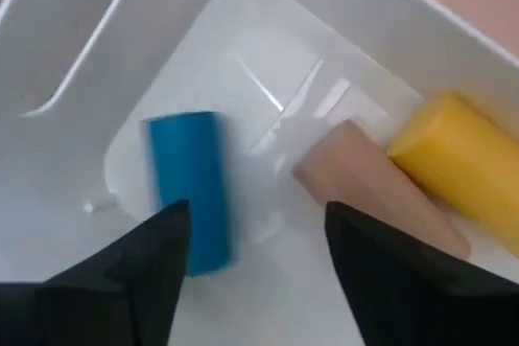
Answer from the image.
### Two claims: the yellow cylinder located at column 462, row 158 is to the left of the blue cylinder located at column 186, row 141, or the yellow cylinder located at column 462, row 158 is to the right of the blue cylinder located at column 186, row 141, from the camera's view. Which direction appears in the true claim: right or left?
right

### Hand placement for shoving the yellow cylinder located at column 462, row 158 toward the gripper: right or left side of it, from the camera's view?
right

